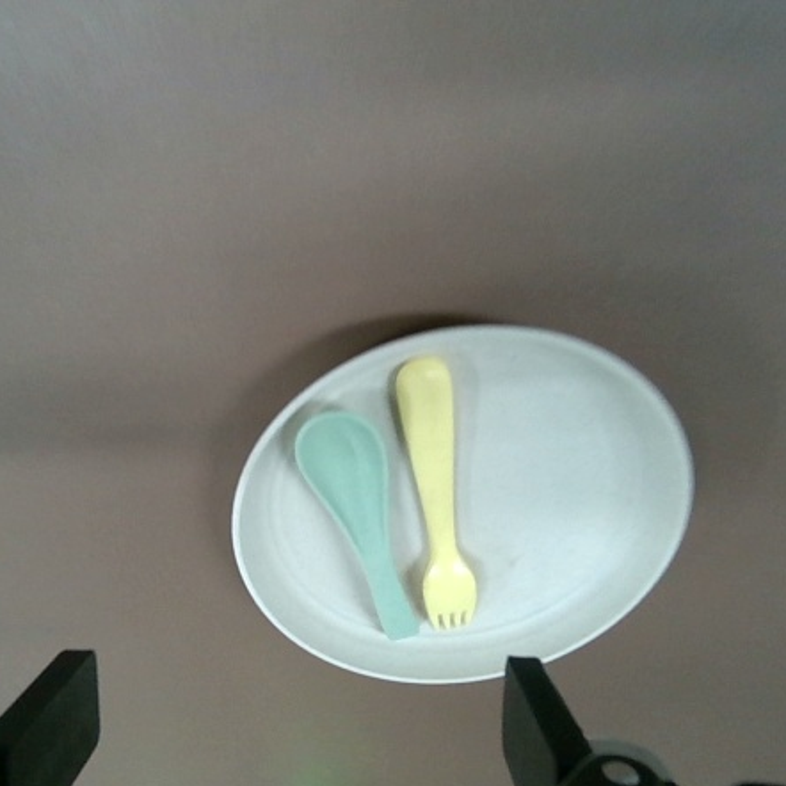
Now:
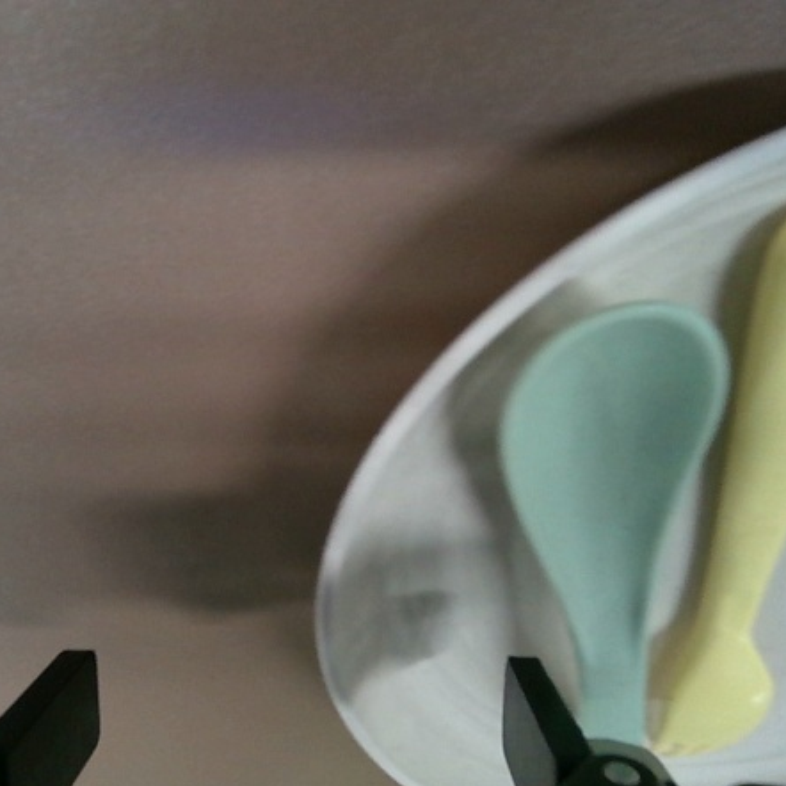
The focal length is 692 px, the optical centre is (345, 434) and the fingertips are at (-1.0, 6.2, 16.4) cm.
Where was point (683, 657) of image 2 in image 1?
[426, 567]
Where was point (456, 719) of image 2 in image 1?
[323, 611]
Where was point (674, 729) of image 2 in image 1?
[431, 606]
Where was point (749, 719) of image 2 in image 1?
[469, 598]
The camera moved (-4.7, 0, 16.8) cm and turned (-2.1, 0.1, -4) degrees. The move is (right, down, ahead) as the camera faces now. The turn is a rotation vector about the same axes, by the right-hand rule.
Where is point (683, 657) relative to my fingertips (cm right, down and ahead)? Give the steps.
In image 1: (426, 567)
Lens distortion: small
Corrected for the turn = (426, 567) rotated by (2.1, -0.1, 4) degrees = (416, 546)
Disparity in x = 416 - 683 = -267 px
Pixels from centre = 416 - 345 = 71 px
Depth = (focal length × move right - pixels from centre × move ahead) / disparity = (692 × (-4.7) - 71 × 16.8) / (-267) = (-3252.4 - 1192.8) / (-267) = -4445.2 / (-267) = 16.6 cm
Right of the camera = (x - centre x) × depth / focal length = (683 - 345) × 16.6 / 692 = 8.1 cm
Down from the camera = (y - centre y) × depth / focal length = (657 - 434) × 16.6 / 692 = 5.3 cm
From the fingertips = (right, down, depth) - fingertips = (8.1, 5.3, 16.6) - (-1.0, 6.2, 16.4) = (9.1, -0.9, 0.2) cm
Between the fingers? no
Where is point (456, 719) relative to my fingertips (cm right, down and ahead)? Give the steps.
In image 1: (323, 611)
Lens distortion: small
Corrected for the turn = (323, 611) rotated by (2.1, -0.1, 4) degrees = (311, 582)
Disparity in x = 311 - 456 = -145 px
Pixels from centre = 311 - 345 = -34 px
Depth = (focal length × move right - pixels from centre × move ahead) / disparity = (692 × (-4.7) - (-34) × 16.8) / (-145) = (-3252.4 - (-571.2)) / (-145) = -2681.2 / (-145) = 18.5 cm
Right of the camera = (x - centre x) × depth / focal length = (456 - 345) × 18.5 / 692 = 3.0 cm
Down from the camera = (y - centre y) × depth / focal length = (719 - 434) × 18.5 / 692 = 7.6 cm
From the fingertips = (right, down, depth) - fingertips = (3.0, 7.6, 18.5) - (-1.0, 6.2, 16.4) = (4.0, 1.4, 2.1) cm
Between the fingers? no
